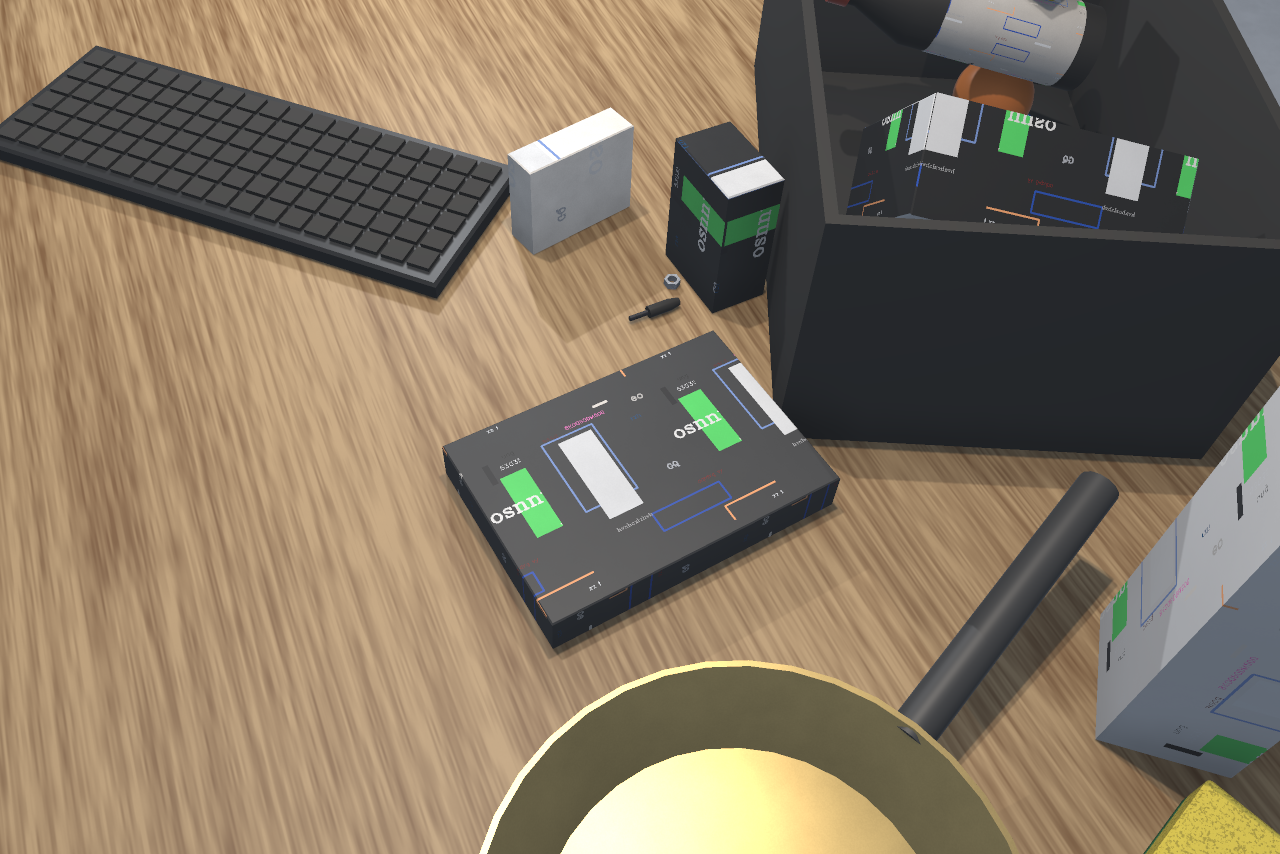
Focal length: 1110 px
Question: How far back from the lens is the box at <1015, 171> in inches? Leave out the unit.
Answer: 23.3

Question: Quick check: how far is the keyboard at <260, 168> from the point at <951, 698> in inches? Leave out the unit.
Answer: 22.5

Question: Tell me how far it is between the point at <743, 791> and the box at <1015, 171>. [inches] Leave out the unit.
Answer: 13.8

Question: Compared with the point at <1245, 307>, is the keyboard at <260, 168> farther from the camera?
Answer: Yes.

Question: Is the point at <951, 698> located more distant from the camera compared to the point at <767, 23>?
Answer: No.

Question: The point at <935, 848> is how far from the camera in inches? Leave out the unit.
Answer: 20.0

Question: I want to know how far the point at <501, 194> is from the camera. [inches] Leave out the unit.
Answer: 30.4

